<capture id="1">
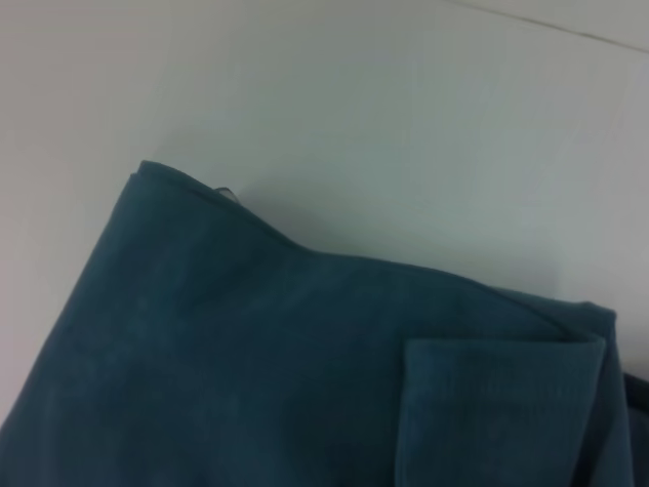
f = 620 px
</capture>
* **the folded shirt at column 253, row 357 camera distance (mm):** 207
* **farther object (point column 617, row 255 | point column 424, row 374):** point column 617, row 255
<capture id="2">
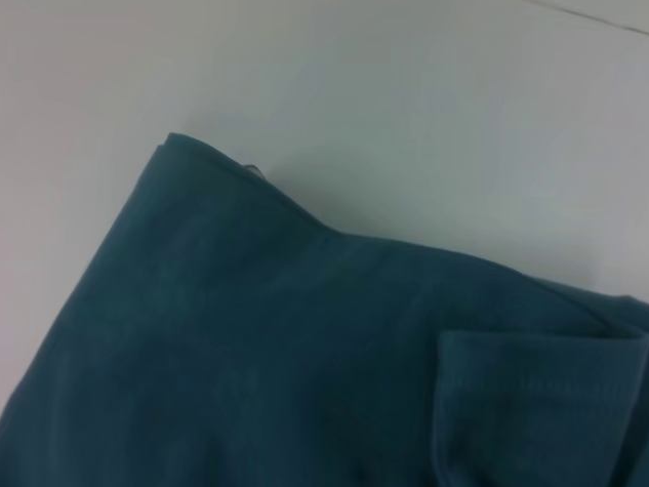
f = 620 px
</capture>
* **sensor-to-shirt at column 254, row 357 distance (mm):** 198
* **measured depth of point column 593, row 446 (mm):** 172
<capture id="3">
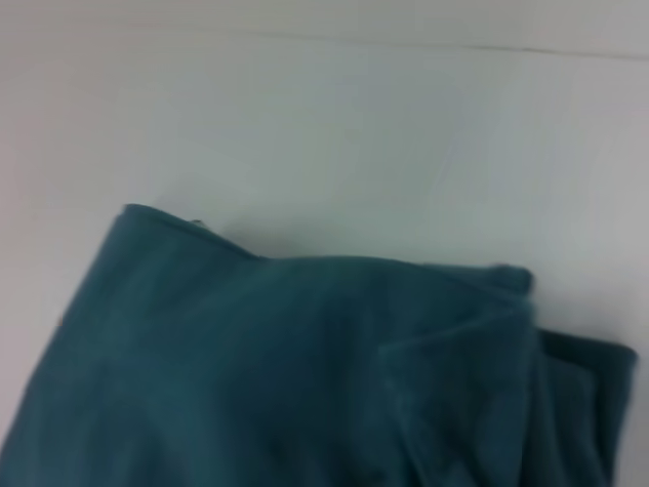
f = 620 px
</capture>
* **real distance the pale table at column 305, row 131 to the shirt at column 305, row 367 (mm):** 193
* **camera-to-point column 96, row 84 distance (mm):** 479
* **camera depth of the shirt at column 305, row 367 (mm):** 215
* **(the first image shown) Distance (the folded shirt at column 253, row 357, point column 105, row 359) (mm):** 55
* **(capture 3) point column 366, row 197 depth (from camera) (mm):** 330
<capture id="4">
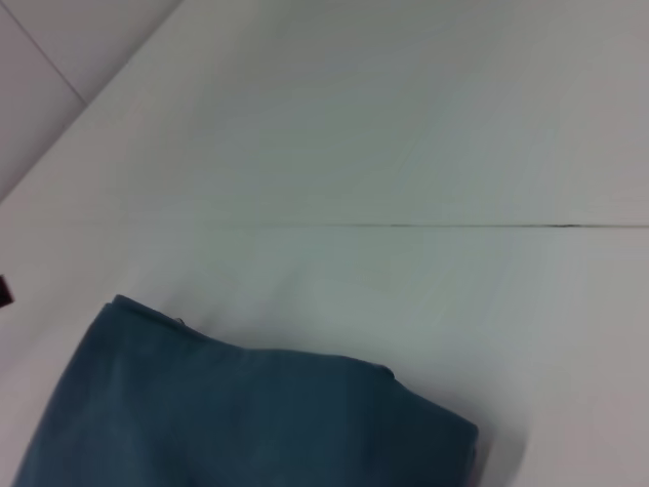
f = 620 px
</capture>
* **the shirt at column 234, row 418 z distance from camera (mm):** 290
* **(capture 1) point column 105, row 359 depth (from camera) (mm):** 221
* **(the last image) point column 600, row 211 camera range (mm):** 366
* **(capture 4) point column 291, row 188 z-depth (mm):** 529
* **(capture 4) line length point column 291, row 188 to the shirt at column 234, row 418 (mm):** 272
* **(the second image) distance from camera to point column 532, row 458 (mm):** 172
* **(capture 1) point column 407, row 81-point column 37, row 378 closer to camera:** point column 37, row 378
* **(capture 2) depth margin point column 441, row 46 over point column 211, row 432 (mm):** 131
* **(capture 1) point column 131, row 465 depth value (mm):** 204
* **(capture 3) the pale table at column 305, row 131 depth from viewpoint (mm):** 373
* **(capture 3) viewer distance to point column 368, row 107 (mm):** 365
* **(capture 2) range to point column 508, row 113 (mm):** 299
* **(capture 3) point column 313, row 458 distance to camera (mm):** 203
